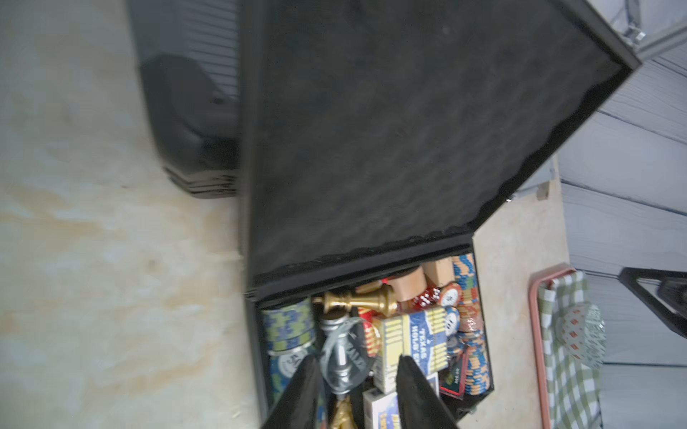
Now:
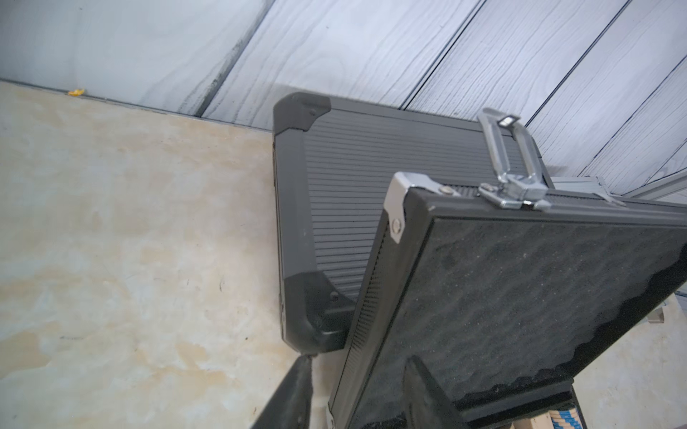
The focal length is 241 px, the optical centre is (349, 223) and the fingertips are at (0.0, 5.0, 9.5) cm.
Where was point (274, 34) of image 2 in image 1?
out of view
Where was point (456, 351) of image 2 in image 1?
[370, 183]
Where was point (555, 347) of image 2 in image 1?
[465, 203]
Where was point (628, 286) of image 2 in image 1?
[533, 137]
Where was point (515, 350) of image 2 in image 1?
[430, 198]
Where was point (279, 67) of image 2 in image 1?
out of view
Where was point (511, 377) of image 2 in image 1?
[425, 229]
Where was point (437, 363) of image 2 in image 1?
[352, 197]
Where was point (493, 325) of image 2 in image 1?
[408, 153]
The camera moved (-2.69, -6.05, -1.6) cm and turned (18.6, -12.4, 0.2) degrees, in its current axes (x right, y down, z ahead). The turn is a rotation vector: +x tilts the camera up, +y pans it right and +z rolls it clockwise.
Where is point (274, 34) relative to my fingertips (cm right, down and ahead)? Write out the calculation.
Match in image 1: out of view, so can't triangulate
Depth by eye ≈ 22.0 cm
Right of the camera ≈ -6.9 cm
Down from the camera ≈ -16.3 cm
Offset = (right, down, depth) - fingertips = (-6.9, -16.3, 22.0) - (0.0, 5.0, 9.5) = (-6.9, -21.3, 12.5) cm
Between the fingers? no
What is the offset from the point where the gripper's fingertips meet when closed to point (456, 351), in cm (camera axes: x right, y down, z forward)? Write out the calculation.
Match in image 1: (370, 183)
Lens distortion: small, but non-square pixels can throw off triangulation
Depth by eye ≈ 16.3 cm
Right of the camera ≈ 7.2 cm
Down from the camera ≈ 8.1 cm
Offset = (right, down, depth) - fingertips = (7.2, 8.1, 16.3) - (0.0, 5.0, 9.5) = (7.2, 3.1, 6.8) cm
Between the fingers? no
